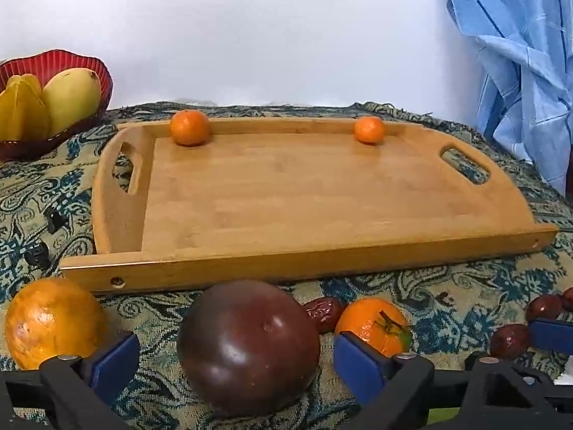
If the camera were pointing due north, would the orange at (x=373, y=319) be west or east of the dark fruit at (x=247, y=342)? East.
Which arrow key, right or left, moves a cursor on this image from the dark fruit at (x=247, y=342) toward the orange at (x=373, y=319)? Right.
